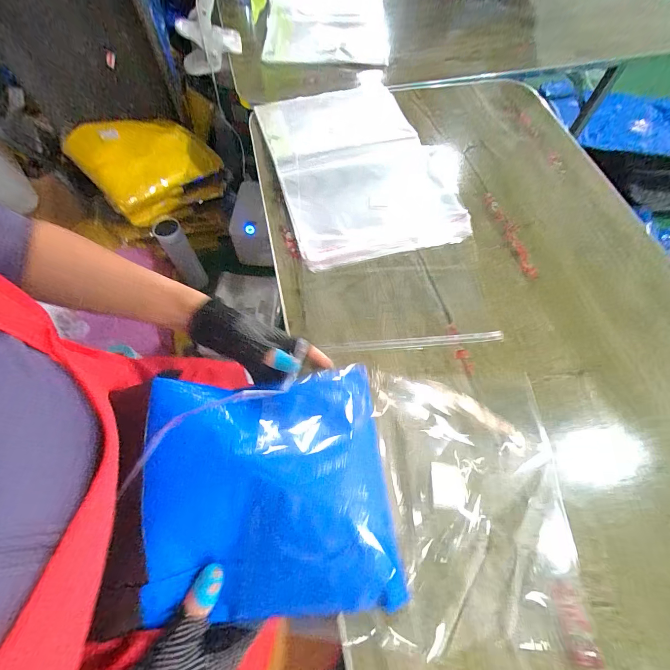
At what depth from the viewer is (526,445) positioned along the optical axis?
385mm

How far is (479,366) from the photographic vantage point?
1.405 feet

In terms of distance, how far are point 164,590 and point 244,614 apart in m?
0.065

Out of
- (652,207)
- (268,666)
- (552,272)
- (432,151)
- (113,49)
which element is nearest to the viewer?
(268,666)

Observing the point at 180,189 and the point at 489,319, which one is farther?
the point at 180,189

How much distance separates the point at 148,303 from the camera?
1.144ft

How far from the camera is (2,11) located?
2.132 ft

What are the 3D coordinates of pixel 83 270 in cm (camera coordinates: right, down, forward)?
(-24.7, -6.4, 32.7)

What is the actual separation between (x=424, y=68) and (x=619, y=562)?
0.904 metres

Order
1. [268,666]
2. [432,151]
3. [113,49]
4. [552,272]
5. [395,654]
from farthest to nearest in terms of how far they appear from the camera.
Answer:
[113,49], [432,151], [552,272], [268,666], [395,654]

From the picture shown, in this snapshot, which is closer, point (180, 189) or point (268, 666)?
point (268, 666)

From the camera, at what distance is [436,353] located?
1.418 feet

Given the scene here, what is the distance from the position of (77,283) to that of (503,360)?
0.492m

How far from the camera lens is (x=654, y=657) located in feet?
1.001

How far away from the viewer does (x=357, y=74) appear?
70.5cm

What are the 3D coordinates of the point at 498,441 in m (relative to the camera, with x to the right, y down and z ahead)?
(0.189, 0.123, 0.385)

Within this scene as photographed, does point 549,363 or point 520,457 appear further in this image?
point 549,363

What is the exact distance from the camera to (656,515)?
357 millimetres

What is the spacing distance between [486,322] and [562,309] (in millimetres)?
120

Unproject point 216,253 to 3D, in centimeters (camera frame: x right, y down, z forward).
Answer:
(-37.1, -25.5, 104.8)

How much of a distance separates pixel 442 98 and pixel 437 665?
0.914m

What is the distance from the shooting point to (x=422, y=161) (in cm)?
56.9

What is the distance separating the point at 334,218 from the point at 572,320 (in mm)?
372
